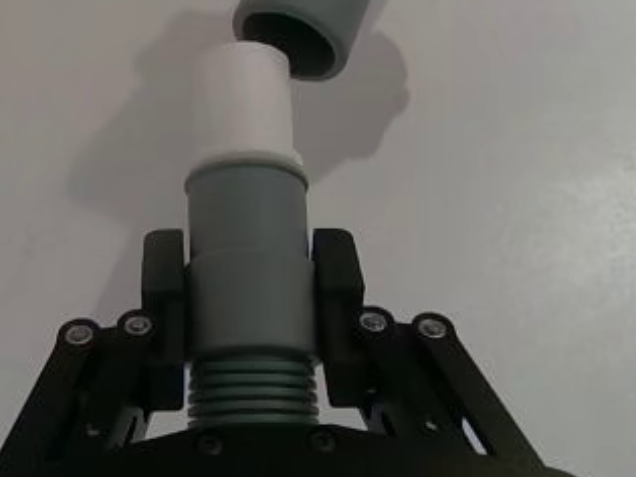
Operator: Depth estimate for the spot at pixel column 227, row 443, please.
Robot: 4.3 in
Operator: Which sits in front relative to the camera, the spot at pixel column 186, row 279 or the spot at pixel column 552, row 180?
Robot: The spot at pixel column 186, row 279
Operator: The spot at pixel column 21, row 15 or the spot at pixel column 283, row 463: which one is farther away from the camera?
Robot: The spot at pixel column 21, row 15
Operator: Report the depth value at the spot at pixel column 368, row 87.
Robot: 10.9 in
